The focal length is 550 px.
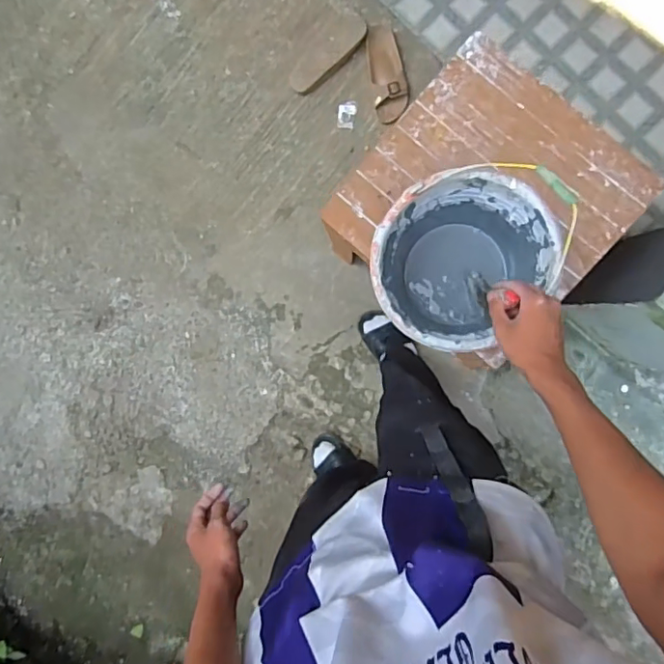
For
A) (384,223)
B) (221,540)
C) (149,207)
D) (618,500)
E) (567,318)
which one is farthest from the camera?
(149,207)

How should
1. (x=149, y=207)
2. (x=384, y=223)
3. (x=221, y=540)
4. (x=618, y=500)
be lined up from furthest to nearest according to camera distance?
1. (x=149, y=207)
2. (x=384, y=223)
3. (x=221, y=540)
4. (x=618, y=500)

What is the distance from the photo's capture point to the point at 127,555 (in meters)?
1.553

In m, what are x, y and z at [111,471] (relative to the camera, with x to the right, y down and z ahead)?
(-0.629, 0.398, 1.557)

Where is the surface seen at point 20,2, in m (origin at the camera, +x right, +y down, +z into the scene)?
(-0.931, -0.986, 1.633)

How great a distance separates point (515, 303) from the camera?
0.653m

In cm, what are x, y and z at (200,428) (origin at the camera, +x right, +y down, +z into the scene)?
(-37.3, 27.2, 154.7)

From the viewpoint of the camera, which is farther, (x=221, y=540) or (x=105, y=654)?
(x=105, y=654)

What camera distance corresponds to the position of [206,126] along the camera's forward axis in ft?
5.067

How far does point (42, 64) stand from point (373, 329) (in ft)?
4.106

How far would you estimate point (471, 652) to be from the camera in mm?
345

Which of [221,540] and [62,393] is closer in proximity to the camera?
[221,540]

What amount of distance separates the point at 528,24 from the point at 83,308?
56.50 inches

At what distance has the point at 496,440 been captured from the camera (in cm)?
146.1

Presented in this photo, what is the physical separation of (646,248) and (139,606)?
1599 mm

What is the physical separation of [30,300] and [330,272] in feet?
2.919

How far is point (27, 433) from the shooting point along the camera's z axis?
1.572m

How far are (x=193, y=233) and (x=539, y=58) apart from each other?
1032 millimetres

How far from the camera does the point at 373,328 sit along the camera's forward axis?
1446 mm

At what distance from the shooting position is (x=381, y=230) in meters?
0.850

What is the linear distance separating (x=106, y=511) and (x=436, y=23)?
1.615 meters

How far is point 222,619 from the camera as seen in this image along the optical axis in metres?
0.596
